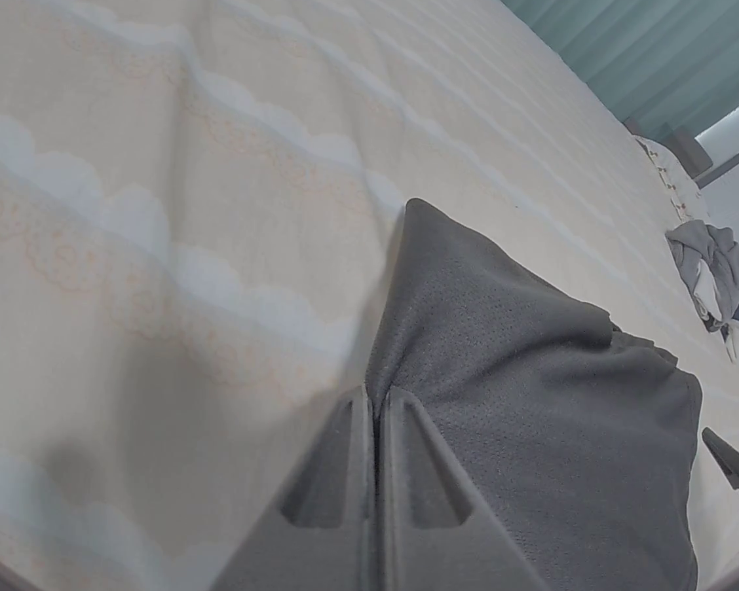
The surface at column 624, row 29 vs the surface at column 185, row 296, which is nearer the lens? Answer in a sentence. That would be the surface at column 185, row 296.
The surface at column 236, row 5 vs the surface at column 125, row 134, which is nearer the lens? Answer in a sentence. That would be the surface at column 125, row 134.
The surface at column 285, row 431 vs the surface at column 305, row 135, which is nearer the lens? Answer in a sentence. That would be the surface at column 285, row 431.
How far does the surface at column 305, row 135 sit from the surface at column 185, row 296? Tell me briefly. Around 88 mm.
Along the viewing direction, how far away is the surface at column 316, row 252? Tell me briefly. Somewhere near 123 mm.
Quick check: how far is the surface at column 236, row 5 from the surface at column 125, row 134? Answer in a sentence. I get 119 mm.
